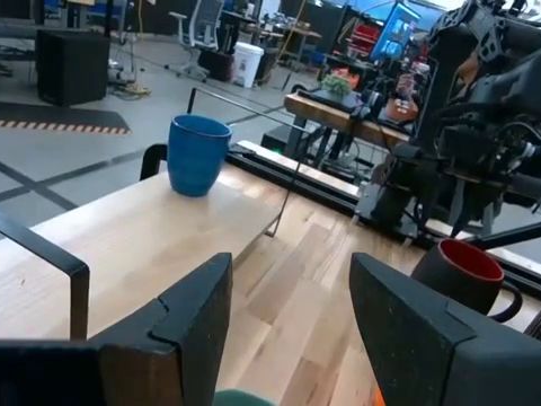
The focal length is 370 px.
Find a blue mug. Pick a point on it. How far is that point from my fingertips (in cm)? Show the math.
Where the fingertips would meet: pixel (296, 270), depth ≈ 11.0 cm
Blue mug: pixel (198, 139), depth ≈ 48.9 cm
Ahead = object depth − fingertip depth = 48.9 − 11.0 = 37.9 cm
Right of the fingertips ≈ -9.6 cm
Down from the fingertips ≈ -10.9 cm
Total distance = √(ahead² + right² + down²) = √(37.9² + (-9.6)² + (-10.9)²) = 40.6 cm
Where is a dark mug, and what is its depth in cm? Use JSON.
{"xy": [457, 270], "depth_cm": 44.0}
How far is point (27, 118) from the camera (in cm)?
280.6
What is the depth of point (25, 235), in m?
0.183
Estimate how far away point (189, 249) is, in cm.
43.2
